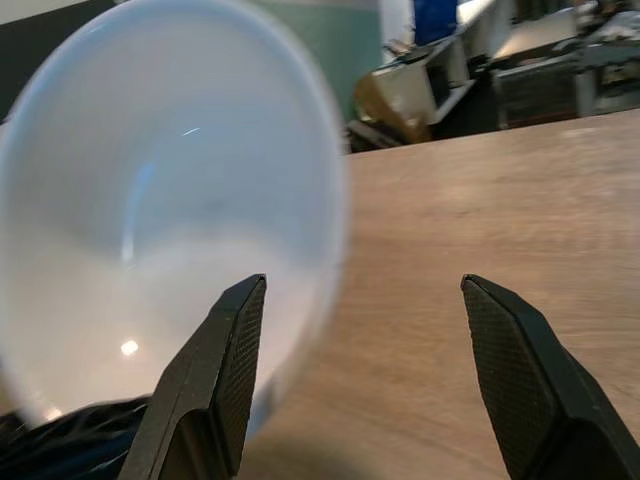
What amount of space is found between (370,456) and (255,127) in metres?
0.189

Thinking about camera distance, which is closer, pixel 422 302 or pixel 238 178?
pixel 238 178

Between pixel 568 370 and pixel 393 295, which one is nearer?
pixel 568 370

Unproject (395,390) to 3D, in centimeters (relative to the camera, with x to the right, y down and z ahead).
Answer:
(4.7, 9.9, 25.6)

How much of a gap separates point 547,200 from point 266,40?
1.038 feet

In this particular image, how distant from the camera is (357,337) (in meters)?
0.309

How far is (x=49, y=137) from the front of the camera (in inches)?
5.84

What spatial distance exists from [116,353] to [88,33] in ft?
0.380

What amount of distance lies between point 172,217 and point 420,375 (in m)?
0.182

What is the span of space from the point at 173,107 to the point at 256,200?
4.8 cm

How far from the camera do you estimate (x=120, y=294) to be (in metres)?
0.165

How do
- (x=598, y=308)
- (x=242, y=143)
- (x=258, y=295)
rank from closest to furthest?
(x=258, y=295)
(x=242, y=143)
(x=598, y=308)

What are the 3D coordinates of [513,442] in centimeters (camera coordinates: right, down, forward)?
(3.7, 4.0, 7.8)

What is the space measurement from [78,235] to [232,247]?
63 millimetres

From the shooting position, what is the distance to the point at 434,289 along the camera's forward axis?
1.051 feet

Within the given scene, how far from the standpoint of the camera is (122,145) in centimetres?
15.9

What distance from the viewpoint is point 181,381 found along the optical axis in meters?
0.070

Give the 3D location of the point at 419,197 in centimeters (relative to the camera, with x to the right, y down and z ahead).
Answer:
(11.1, -4.2, 45.7)

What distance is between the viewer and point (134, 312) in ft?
0.539

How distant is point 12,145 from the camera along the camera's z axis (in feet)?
0.469

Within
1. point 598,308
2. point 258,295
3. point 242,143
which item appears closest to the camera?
point 258,295

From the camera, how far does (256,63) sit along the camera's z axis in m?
0.134

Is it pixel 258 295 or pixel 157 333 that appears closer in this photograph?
pixel 258 295
